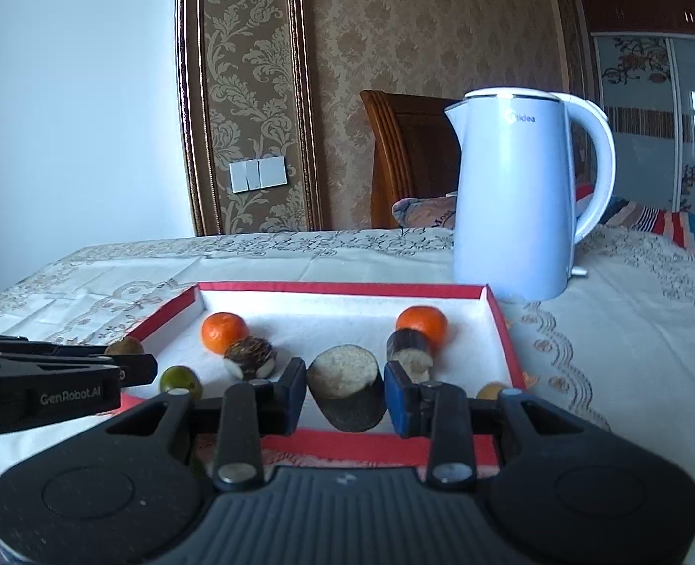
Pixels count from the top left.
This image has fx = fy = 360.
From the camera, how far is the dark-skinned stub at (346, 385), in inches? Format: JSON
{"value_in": 5.4}
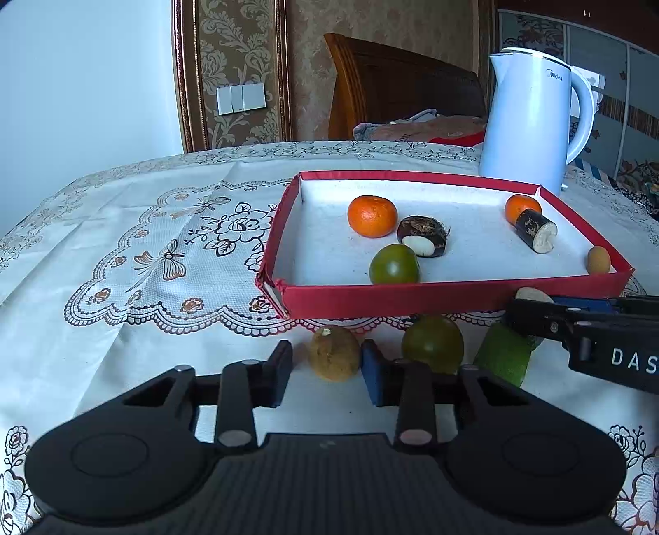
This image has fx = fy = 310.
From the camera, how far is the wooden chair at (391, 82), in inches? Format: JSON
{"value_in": 47.9}
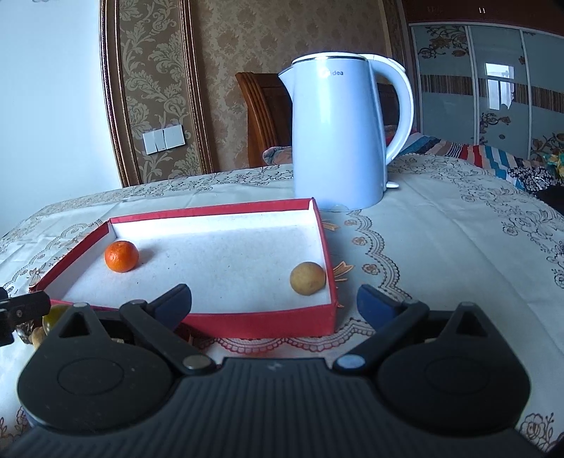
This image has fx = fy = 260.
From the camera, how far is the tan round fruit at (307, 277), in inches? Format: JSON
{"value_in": 8.3}
